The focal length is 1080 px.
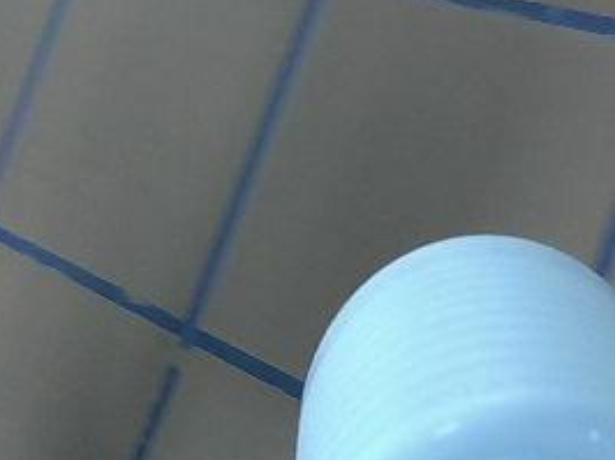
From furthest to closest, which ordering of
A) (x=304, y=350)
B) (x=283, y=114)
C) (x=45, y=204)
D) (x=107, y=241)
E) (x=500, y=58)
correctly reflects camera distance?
(x=45, y=204) → (x=107, y=241) → (x=283, y=114) → (x=304, y=350) → (x=500, y=58)

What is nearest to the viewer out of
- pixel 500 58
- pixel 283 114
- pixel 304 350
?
pixel 500 58

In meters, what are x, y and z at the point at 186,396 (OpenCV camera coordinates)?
(-0.072, 0.100, 0.658)

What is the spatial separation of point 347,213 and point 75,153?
249 mm

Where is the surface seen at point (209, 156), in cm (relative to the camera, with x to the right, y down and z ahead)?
(-6.2, -4.7, 69.5)

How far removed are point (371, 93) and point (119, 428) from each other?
0.854 feet

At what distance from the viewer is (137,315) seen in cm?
70.0

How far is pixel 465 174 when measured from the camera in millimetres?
572

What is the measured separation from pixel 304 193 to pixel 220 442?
152 mm

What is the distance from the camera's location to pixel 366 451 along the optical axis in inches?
5.07

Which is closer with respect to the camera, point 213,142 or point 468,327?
point 468,327

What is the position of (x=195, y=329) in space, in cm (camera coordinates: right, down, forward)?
(-6.7, 6.0, 66.6)

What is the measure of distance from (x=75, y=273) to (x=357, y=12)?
0.263 meters

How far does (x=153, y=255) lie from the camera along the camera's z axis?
70.4cm

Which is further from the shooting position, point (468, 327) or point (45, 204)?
point (45, 204)

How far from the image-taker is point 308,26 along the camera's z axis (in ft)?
2.195

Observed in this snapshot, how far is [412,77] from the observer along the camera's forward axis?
1.999 ft

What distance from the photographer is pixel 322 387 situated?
16.7 centimetres

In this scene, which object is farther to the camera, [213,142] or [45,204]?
[45,204]

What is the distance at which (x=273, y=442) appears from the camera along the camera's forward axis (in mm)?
609

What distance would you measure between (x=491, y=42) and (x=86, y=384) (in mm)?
341

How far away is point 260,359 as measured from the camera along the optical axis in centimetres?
62.9

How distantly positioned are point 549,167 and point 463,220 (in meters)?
0.055
